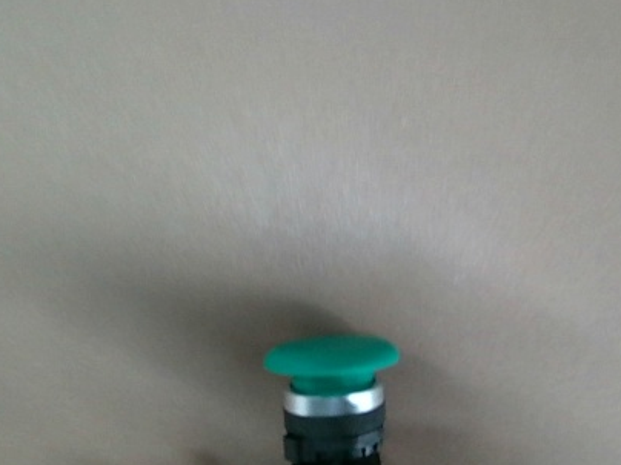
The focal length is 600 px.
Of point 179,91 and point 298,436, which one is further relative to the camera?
point 179,91

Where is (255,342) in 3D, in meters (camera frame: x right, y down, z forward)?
(-0.017, 0.036, 0.194)

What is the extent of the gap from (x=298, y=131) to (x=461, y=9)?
0.217 feet

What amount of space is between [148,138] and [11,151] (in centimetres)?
4.3

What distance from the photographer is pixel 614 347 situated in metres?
0.19

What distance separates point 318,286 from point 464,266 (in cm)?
4.8

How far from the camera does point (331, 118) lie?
0.644 ft

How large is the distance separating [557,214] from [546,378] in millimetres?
55

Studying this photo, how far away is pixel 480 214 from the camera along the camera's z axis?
0.19 m

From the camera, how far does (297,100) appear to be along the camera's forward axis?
19.7 cm

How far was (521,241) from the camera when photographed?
0.19 meters

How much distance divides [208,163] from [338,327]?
0.07 meters

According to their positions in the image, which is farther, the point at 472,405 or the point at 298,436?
the point at 472,405

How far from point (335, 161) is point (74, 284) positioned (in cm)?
9.2

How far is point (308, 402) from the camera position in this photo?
16.5 cm

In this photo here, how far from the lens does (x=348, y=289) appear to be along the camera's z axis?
0.19 meters

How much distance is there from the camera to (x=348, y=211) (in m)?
0.19

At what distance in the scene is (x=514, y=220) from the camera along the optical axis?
0.19 m

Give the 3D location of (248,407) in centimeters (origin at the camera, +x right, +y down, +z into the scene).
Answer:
(-2.0, 5.7, 19.3)

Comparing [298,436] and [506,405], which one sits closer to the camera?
[298,436]

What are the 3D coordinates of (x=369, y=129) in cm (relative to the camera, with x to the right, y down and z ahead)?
(1.9, -3.3, 19.5)
